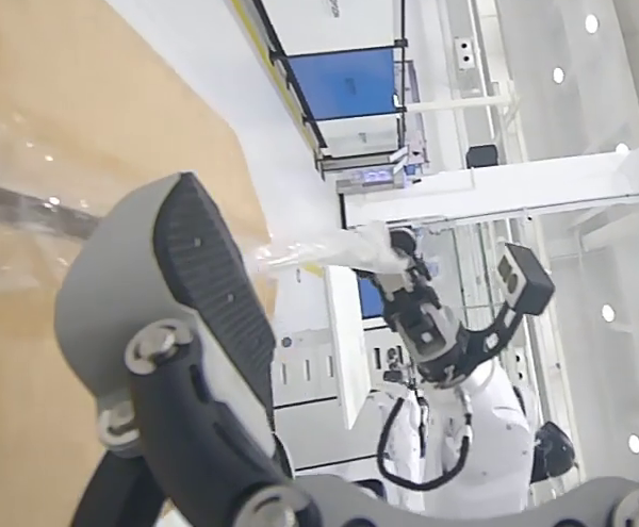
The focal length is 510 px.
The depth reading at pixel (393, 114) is 19.3 feet.
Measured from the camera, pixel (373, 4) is 12.2 feet away.
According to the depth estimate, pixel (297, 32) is 13.4 feet from the camera.
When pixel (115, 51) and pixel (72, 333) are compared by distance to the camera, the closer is pixel (72, 333).
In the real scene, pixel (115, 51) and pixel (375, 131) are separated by 20.9 feet, point to point.
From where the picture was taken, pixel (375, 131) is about 21.0 feet away.
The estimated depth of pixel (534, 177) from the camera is 17.9 feet.
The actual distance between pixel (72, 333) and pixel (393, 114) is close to 20.1 feet.
